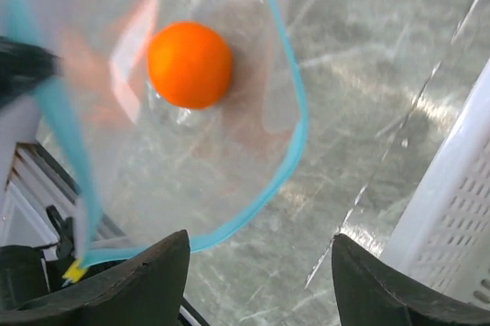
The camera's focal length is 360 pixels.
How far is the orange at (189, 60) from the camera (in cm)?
31.8
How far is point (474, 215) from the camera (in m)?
0.19
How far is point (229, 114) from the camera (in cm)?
35.9
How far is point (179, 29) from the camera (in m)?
0.32
